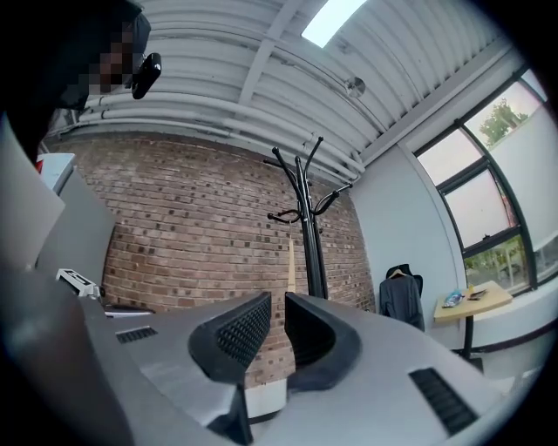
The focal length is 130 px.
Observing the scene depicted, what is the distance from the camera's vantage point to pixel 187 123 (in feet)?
3.024

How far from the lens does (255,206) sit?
112.2 centimetres

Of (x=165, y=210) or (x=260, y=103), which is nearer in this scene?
(x=165, y=210)

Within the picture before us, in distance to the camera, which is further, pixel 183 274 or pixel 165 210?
pixel 165 210

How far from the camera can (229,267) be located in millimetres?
851

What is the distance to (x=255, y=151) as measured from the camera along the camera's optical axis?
137.3 cm

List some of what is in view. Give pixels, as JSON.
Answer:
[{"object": "hanger", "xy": [289, 266]}]

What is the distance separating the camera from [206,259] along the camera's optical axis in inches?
31.37

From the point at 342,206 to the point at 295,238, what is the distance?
1.024m

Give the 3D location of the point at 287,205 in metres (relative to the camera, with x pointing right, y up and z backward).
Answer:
(0.077, 0.180, -1.297)

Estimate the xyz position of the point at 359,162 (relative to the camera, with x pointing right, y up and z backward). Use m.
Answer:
(1.202, 0.915, -1.699)

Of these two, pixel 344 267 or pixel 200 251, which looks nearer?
pixel 200 251

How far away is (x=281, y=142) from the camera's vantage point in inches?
49.51

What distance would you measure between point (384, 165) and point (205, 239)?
2.350 metres

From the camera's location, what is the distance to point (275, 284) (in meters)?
0.957

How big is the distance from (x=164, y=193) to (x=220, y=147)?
2.360 feet

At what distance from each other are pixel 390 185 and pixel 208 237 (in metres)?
2.201

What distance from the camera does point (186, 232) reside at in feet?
2.587
